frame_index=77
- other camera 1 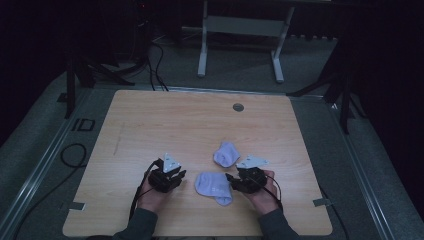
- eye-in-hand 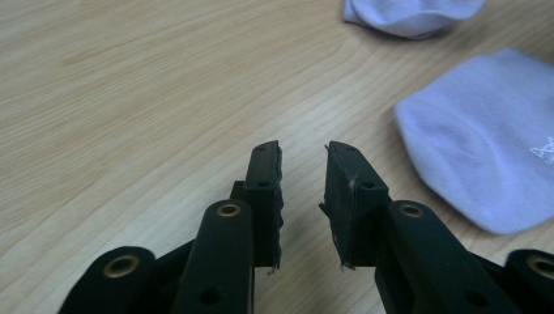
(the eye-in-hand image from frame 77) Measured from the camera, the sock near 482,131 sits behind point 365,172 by 6.9 cm.
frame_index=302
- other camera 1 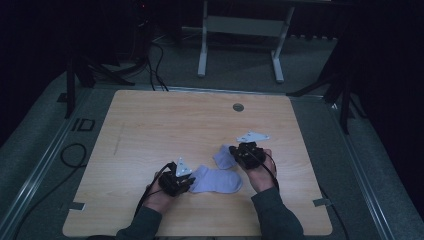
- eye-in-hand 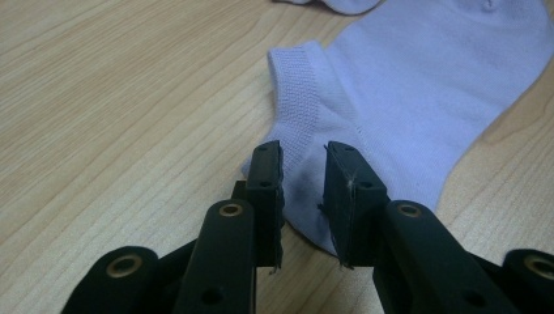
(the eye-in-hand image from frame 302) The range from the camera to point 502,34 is 14.6 cm.
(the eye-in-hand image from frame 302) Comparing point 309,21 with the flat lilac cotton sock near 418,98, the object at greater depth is point 309,21.
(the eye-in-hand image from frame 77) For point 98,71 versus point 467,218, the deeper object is point 98,71.
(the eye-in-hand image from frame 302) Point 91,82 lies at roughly 14.5 cm from the camera.
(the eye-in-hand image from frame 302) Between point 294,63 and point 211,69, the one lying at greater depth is point 211,69.
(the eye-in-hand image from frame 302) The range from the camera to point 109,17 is 16.6 cm.
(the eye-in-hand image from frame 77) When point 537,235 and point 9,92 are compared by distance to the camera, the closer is point 537,235.
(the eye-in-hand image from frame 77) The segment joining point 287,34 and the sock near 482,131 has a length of 13.0 cm.
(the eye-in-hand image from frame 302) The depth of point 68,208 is 11.7 cm.
